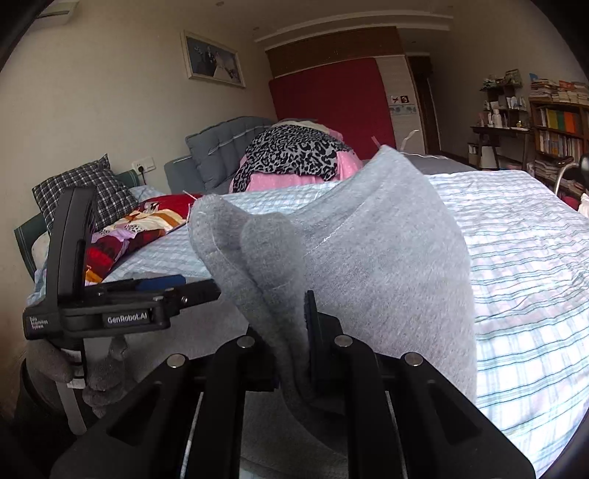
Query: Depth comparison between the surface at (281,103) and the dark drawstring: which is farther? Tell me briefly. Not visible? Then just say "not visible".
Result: not visible
Query: At which pixel can you see a dark plaid cushion, and how far away, in centimeters? Not visible? Then just say "not visible".
Result: (113,195), 71.9 cm
Query: Judging from the image, how far is the surface at (299,98) from the surface at (441,129)? Use centimeters. Tell me briefly.
Result: That's roughly 339.4 cm.
